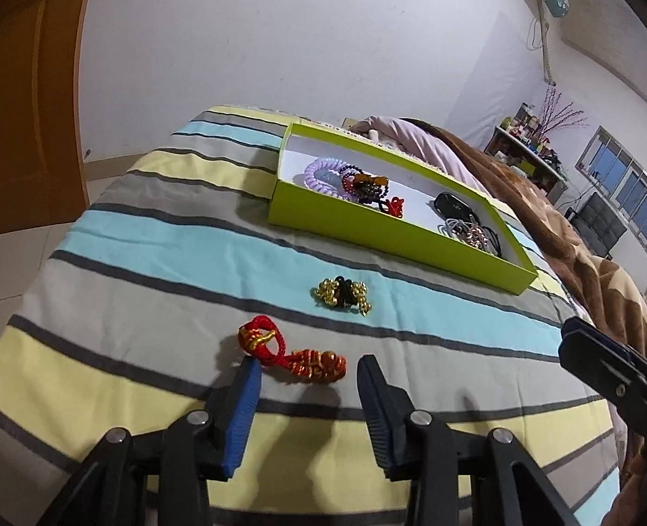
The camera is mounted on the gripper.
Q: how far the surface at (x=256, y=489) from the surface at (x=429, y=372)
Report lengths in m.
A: 0.115 meters.
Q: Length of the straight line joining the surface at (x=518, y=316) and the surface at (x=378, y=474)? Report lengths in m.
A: 0.221 meters.
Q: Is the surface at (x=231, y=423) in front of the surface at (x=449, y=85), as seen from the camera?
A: Yes.
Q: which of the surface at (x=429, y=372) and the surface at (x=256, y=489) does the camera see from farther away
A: The surface at (x=429, y=372).
